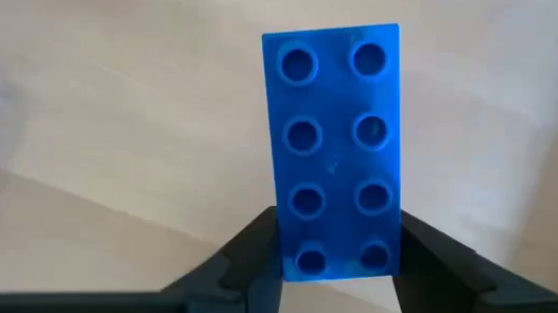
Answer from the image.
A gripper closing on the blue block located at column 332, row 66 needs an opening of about 3.1 cm.
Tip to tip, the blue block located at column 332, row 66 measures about 6.1 cm.
